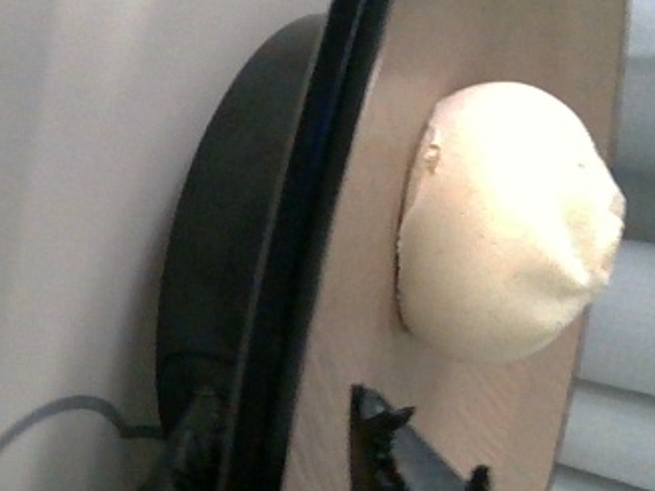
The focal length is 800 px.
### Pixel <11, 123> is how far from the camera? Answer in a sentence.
The distance from the camera to pixel <11, 123> is 100 mm.

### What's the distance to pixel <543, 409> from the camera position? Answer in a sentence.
Measured from the camera, pixel <543, 409> is 260 mm away.

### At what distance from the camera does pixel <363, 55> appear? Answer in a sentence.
The distance between the lens and pixel <363, 55> is 71 mm.

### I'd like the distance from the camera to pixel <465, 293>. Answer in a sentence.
Pixel <465, 293> has a depth from the camera of 150 mm.

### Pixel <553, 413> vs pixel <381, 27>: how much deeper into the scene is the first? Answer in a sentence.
The depth of pixel <553, 413> exceeds that of pixel <381, 27> by 194 mm.

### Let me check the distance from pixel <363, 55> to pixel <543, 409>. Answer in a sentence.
The distance of pixel <363, 55> from pixel <543, 409> is about 210 mm.

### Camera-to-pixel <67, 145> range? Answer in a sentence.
The picture puts pixel <67, 145> at a depth of 112 mm.

